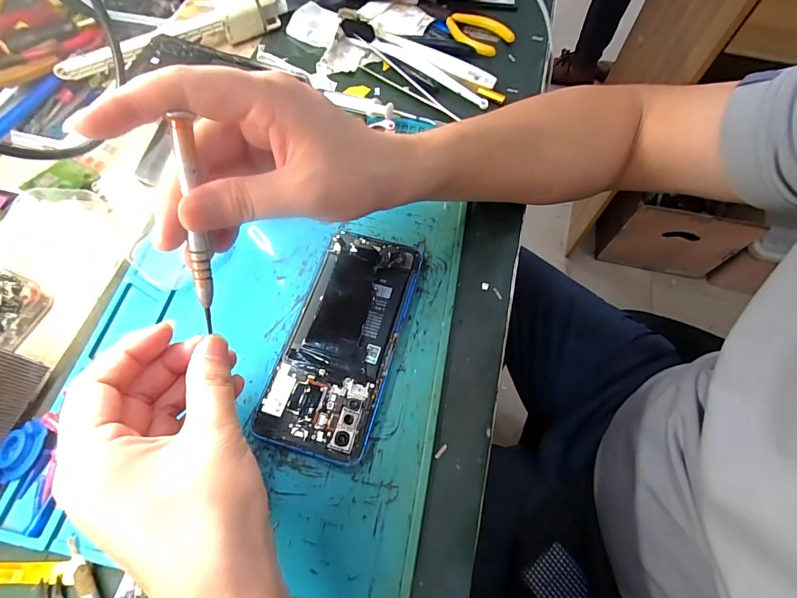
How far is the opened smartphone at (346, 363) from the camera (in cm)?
27.5
